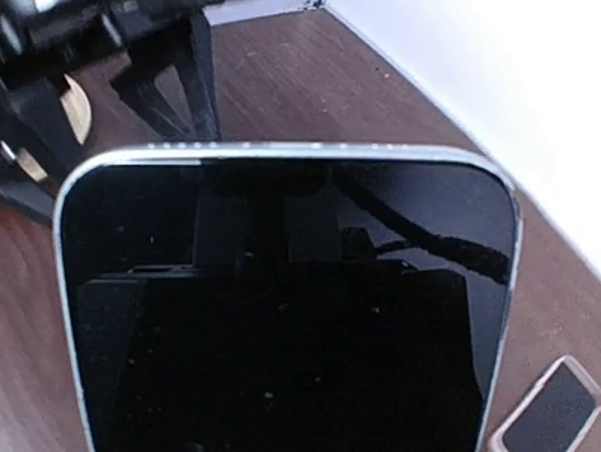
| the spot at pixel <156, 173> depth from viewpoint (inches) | 2.9 |
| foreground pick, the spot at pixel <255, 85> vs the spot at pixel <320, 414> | spot at pixel <320, 414> |
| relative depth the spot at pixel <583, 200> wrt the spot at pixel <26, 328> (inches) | 9.4 |
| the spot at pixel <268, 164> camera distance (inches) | 2.9 |
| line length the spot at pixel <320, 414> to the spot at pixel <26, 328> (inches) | 15.7 |
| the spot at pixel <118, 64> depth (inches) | 24.7 |
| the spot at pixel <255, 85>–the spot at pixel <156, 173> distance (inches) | 24.5 |
